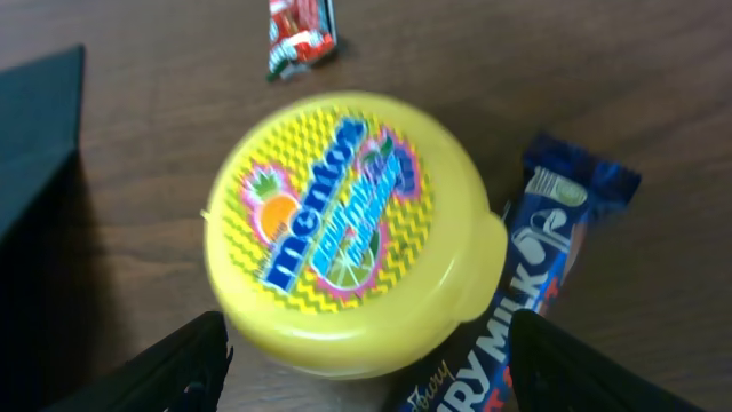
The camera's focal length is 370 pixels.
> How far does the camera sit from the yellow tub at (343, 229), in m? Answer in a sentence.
I'd estimate 0.062 m.
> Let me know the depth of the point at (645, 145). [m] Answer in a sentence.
It's about 0.154 m away.
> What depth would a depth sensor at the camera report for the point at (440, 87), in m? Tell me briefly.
Roughly 0.180 m from the viewpoint.
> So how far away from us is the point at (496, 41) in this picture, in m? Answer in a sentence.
Its depth is about 0.184 m.
